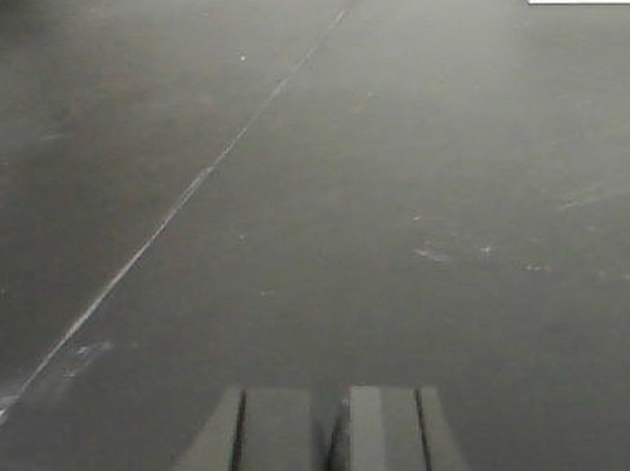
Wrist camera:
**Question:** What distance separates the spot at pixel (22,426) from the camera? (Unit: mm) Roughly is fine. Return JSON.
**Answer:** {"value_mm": 329}

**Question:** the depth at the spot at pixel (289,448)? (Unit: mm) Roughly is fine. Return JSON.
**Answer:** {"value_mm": 98}

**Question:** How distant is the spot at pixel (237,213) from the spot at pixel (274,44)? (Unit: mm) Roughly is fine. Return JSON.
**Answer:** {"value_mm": 266}

